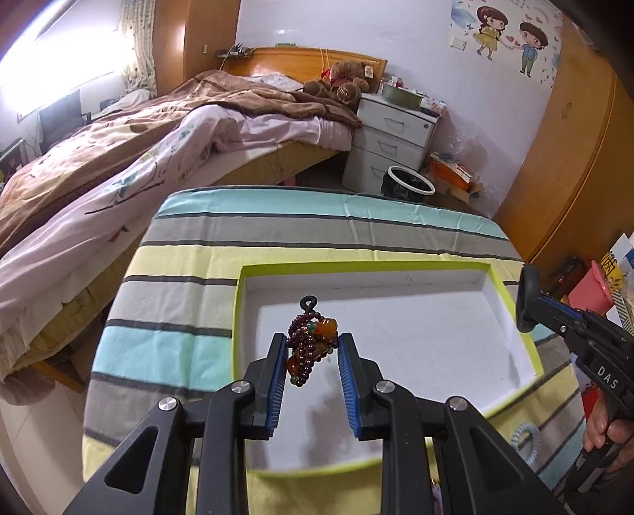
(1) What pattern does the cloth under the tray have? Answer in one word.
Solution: Striped
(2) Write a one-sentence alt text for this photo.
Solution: A black gripper holds a beaded item above a shallow tray on a cloth-covered surface in a bedroom.
(3) Which is closer to where the photo was taken from, point 369,410 or point 278,76?
Solution: point 369,410
(4) Can you see whether point 119,391 or the lime-edged tray @ 396,267 is farther from the camera?
Solution: lime-edged tray @ 396,267
(5) Quick one: how much further out is point 438,262 than point 168,340? Report lengths in centimetres.
Solution: 6.3
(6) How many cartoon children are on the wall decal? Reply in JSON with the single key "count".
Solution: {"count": 2}
